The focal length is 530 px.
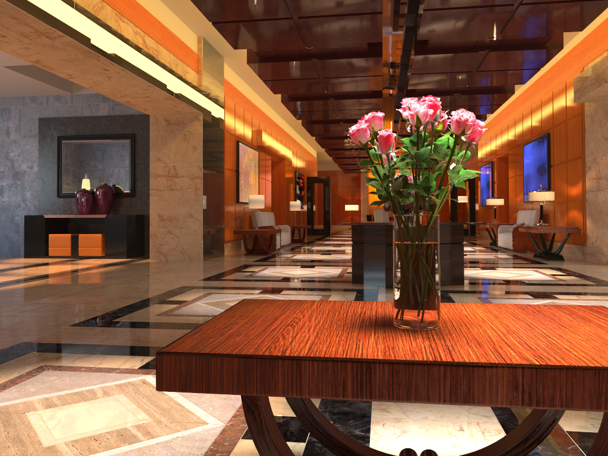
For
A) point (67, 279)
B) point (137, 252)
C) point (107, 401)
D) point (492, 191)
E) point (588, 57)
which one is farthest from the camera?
point (492, 191)

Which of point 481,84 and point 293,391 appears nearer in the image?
point 293,391

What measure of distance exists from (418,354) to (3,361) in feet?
9.18

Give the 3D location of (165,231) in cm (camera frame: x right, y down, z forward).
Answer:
(-259, 45, 984)

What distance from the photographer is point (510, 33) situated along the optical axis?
7.12 metres

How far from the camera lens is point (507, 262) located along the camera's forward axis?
9215 mm

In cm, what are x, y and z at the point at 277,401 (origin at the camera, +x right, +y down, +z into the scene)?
(-12, 86, 234)

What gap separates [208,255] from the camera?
32.9ft

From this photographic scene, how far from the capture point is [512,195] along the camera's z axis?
47.8ft

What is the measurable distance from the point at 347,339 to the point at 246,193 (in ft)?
38.7

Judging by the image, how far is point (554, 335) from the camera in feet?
4.10

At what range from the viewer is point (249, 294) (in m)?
5.51

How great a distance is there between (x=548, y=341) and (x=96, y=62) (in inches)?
257

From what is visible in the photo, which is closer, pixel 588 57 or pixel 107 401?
pixel 107 401

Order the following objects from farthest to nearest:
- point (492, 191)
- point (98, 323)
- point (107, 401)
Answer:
point (492, 191) > point (98, 323) > point (107, 401)

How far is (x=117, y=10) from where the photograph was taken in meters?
6.78

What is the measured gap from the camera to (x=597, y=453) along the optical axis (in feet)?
3.80

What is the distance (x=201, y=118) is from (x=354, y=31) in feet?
12.5

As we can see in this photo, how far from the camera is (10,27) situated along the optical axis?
5306 millimetres

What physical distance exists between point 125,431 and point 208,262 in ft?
24.4

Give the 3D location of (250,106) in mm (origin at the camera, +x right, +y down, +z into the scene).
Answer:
(-1391, -2598, 13615)

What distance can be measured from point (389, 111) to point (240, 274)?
35.9 feet

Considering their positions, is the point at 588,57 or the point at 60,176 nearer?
the point at 588,57
